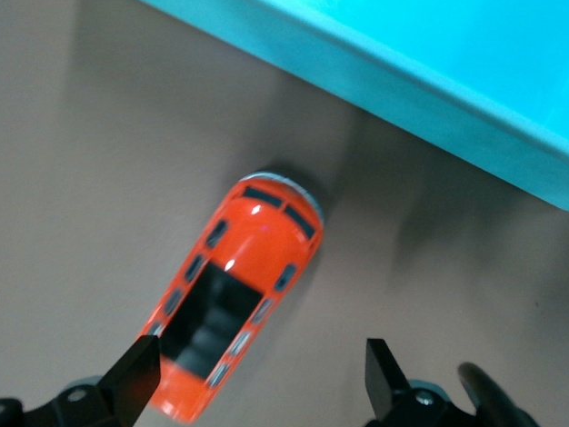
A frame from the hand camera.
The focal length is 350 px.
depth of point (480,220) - 19.1 cm
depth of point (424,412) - 9.7 cm
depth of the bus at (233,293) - 14.8 cm
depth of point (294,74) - 18.4 cm
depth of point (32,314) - 21.3 cm
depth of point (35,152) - 20.0 cm
